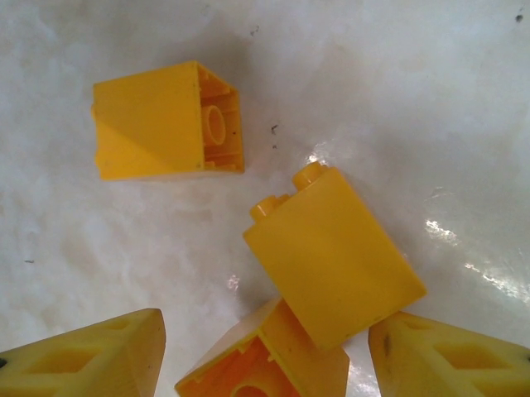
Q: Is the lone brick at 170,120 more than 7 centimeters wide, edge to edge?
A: no
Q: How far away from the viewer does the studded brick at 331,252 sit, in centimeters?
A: roughly 8.3 centimeters
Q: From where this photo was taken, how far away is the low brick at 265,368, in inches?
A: roughly 3.7 inches
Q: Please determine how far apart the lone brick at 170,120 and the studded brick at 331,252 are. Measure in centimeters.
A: roughly 6.0 centimeters
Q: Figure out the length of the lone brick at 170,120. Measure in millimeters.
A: roughly 49 millimeters
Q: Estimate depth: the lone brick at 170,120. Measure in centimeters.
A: roughly 9.6 centimeters
